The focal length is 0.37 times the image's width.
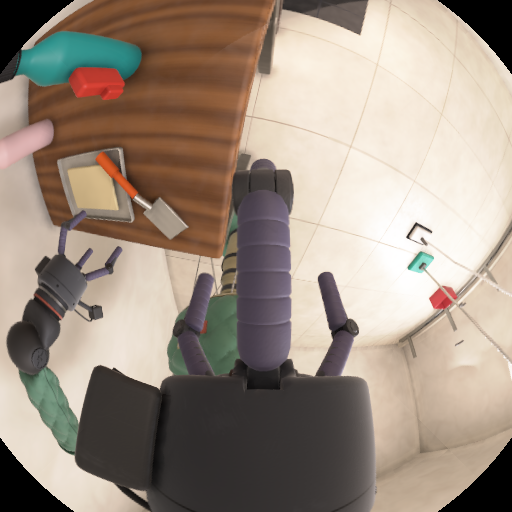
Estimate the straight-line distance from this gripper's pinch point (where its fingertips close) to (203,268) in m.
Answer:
1.566

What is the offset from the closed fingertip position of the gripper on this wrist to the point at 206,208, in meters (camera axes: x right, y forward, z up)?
(-0.095, 0.192, 0.081)

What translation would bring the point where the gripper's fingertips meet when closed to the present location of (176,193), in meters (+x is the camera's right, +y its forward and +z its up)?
(-0.148, 0.171, 0.107)

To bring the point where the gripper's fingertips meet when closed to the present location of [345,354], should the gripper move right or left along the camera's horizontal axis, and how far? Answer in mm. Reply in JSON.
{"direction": "right", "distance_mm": 45}

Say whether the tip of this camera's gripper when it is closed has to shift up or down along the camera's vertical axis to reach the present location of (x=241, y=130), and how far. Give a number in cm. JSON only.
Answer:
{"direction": "up", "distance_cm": 18.9}

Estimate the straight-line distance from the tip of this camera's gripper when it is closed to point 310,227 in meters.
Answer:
1.223

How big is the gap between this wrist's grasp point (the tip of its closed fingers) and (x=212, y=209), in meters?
0.225

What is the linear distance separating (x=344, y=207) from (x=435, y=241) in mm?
1161

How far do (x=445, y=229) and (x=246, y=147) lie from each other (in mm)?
1894

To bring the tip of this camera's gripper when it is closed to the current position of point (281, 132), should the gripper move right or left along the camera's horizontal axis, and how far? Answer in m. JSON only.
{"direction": "right", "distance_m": 0.131}

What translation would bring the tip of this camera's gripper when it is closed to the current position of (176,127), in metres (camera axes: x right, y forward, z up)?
(-0.128, 0.092, 0.192)

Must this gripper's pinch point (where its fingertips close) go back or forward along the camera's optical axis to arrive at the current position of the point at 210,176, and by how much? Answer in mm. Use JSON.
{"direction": "forward", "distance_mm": 150}

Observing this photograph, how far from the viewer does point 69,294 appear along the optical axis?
0.576 ft

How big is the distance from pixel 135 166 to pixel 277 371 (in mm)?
367

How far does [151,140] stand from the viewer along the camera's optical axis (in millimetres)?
235

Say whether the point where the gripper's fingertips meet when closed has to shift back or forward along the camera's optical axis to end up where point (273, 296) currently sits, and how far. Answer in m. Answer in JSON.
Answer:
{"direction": "back", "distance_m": 0.092}

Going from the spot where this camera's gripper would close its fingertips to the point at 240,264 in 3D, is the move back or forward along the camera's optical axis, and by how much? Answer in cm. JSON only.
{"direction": "back", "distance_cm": 8.9}

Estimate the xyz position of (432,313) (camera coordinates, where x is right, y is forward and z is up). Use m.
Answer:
(3.145, 2.212, -1.024)

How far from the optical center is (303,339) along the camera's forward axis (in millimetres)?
2587

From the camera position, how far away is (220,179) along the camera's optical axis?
0.940ft
